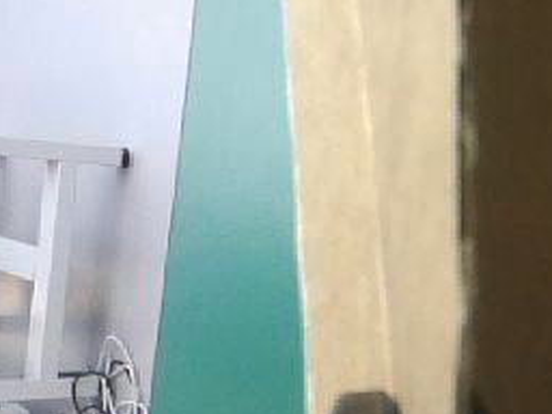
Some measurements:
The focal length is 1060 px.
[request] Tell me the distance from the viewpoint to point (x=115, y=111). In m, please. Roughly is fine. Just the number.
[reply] 2.39
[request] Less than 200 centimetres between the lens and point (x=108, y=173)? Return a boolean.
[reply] False
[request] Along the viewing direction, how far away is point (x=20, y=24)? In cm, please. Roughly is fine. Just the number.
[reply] 287
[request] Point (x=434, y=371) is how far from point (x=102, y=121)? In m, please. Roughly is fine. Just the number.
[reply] 2.39
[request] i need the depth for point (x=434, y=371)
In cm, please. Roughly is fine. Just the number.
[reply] 9
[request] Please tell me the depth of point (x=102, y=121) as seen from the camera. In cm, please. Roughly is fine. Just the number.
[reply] 244
